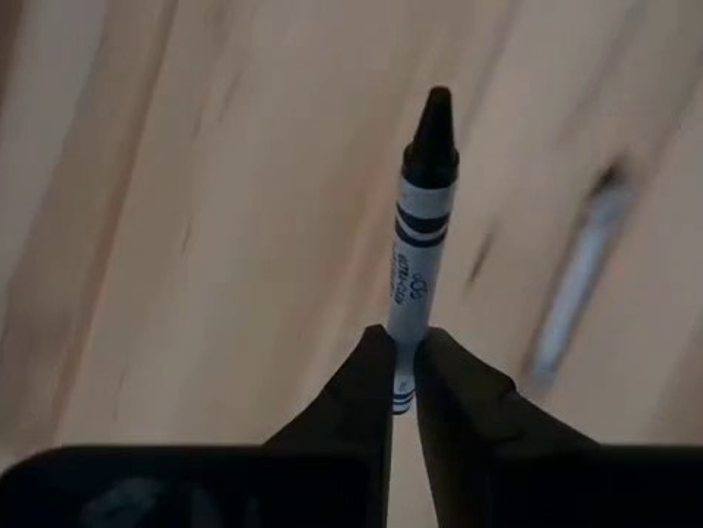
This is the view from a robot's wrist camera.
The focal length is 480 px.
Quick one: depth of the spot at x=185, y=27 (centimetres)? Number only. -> 16.9
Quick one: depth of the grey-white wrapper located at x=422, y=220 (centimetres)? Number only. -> 7.4
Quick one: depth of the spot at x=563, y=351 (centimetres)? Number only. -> 18.4
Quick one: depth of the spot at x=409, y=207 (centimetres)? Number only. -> 7.3
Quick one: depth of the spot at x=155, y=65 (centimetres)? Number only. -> 17.2
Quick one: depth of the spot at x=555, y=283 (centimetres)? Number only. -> 18.0
